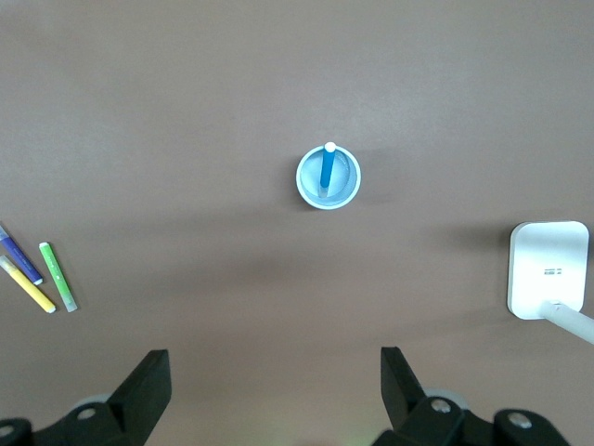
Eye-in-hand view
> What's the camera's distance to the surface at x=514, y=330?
63.0 cm
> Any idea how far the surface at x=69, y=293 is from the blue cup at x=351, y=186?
54.0 cm
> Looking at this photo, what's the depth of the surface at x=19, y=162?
61.5 cm
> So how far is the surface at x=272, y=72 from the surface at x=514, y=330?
60.7 cm
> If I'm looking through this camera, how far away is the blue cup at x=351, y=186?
52.4 cm
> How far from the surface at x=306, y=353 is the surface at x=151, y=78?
54.2 cm
